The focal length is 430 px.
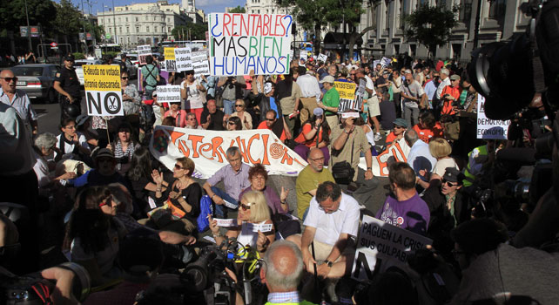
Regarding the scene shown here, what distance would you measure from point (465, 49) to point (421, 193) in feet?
75.5

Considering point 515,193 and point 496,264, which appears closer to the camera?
point 496,264

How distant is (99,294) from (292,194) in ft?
15.6

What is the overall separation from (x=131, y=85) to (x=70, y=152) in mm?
3899

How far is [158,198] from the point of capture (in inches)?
222

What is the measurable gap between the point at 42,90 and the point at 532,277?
1954cm

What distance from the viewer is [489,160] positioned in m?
5.32

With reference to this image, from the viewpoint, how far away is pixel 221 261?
10.6 feet

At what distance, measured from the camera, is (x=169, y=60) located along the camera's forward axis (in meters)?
14.8

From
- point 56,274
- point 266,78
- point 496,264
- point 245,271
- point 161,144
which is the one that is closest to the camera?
point 496,264

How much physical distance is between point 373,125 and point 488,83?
34.2ft

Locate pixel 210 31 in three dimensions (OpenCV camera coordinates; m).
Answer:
(-1.24, -2.15, 7.74)

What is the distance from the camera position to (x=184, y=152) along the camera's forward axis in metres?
8.22

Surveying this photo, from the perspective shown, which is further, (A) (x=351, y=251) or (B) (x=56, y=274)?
(A) (x=351, y=251)

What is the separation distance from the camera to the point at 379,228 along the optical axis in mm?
3967

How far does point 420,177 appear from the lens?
6.20 m

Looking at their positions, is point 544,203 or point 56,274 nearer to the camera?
point 544,203

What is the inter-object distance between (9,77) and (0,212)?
514 centimetres

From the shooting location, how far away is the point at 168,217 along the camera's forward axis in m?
5.14

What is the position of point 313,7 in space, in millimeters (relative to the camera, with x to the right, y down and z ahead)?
(3600, -15173, 45375)

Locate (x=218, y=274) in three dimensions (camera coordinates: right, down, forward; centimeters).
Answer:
(-43, 87, 308)

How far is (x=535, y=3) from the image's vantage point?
67.9 inches

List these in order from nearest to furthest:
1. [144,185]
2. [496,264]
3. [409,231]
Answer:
[496,264] → [409,231] → [144,185]
